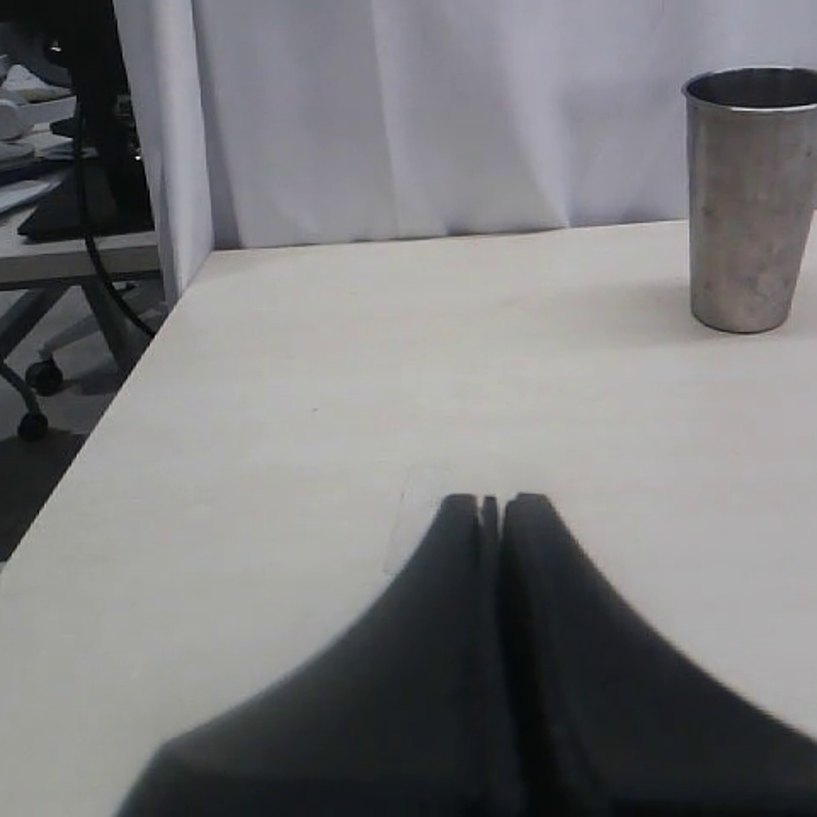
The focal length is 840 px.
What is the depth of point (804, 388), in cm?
47.4
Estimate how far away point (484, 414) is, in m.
0.48
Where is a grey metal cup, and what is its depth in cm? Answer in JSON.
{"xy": [761, 123], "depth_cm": 44.2}
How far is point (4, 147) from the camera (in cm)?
102.8
